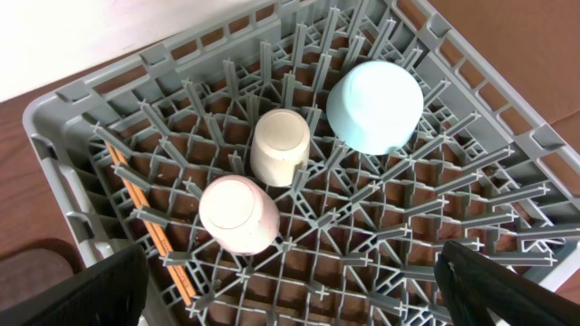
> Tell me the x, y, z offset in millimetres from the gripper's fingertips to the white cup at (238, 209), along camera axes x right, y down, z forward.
[-42, 6, 158]
